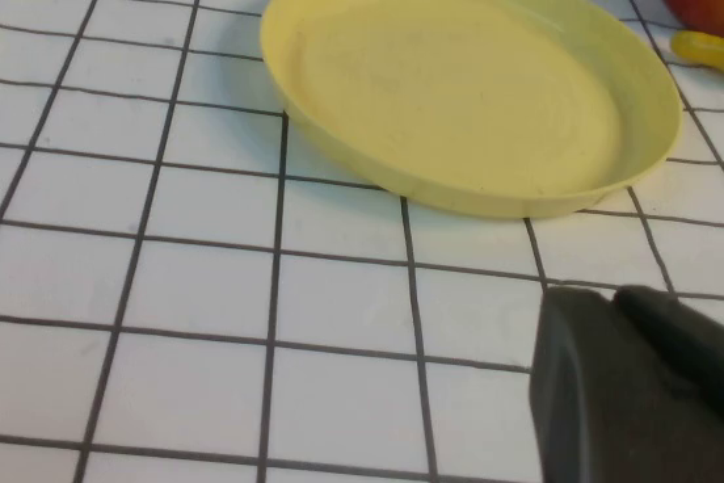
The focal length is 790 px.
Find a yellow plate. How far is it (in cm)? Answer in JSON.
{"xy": [468, 83], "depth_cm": 37.3}
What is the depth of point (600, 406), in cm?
8.0
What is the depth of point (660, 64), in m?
0.36
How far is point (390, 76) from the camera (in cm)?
37.1
